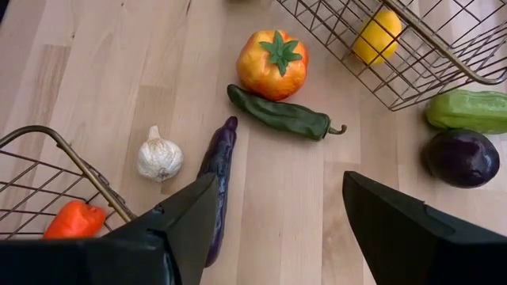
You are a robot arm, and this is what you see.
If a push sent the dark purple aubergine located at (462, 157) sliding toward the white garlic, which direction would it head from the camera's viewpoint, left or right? left
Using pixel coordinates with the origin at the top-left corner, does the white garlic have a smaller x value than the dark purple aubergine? yes
